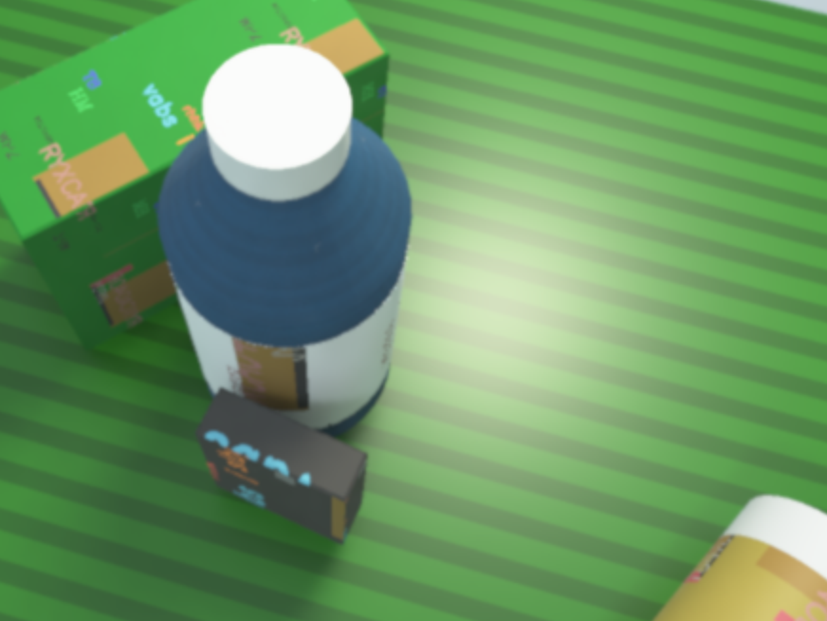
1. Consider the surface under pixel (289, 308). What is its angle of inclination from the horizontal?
58 deg
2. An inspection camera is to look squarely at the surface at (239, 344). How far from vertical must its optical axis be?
90 deg
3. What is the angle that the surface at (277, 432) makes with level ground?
0 deg
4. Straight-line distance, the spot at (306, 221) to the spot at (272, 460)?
7.3cm
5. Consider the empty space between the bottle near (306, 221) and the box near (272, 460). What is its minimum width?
0.5cm
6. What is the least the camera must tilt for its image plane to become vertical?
66 deg
